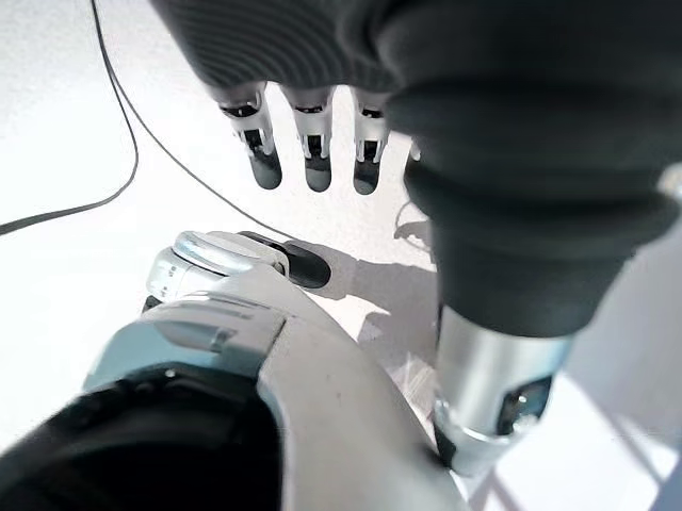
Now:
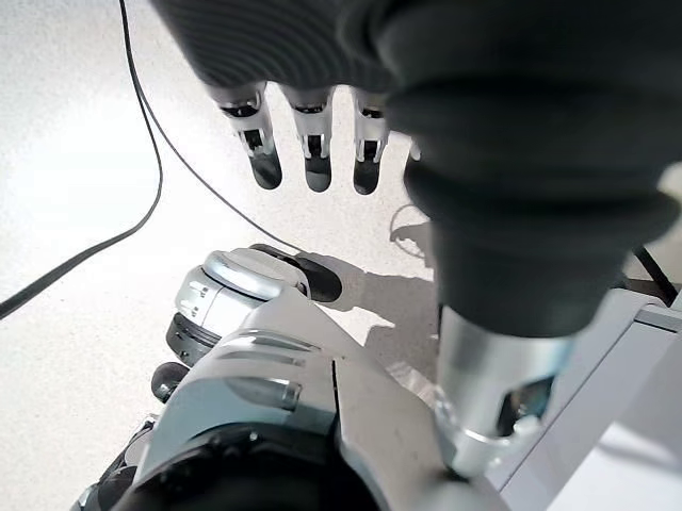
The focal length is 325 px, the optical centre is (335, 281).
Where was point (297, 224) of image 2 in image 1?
[283, 212]
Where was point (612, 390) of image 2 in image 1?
[611, 363]
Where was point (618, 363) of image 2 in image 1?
[617, 336]
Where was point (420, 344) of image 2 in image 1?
[418, 332]
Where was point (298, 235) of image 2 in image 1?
[285, 224]
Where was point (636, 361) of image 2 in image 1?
[635, 332]
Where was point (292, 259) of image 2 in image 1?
[279, 245]
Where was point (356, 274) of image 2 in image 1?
[346, 260]
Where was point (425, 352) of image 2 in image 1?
[421, 338]
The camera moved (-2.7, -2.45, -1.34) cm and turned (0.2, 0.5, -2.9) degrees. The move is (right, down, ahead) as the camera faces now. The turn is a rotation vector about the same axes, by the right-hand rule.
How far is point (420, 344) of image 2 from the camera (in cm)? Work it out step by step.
Match in image 1: (418, 332)
Lens distortion: small
With the camera's turn undone = (418, 332) rotated by (-0.2, -0.5, 2.9) degrees = (412, 337)
Disparity in x = 412 - 420 = -8 px, too small to triangulate
Depth by eye ~ 75.1 cm
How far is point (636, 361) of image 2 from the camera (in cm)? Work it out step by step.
Match in image 1: (635, 332)
Lens distortion: small
With the camera's turn undone = (635, 332) rotated by (-0.2, -0.5, 2.9) degrees = (627, 348)
Disparity in y = 348 - 361 = -13 px
Pixels from centre = 348 - 281 = 67 px
Depth = (focal length * move down - pixels from centre * move ahead) / disparity = (325 * (-2.45) - 67 * (-1.34)) / (-13) = (-796.25 - (-89.78)) / (-13) = -706.47 / (-13) = 54.3 cm
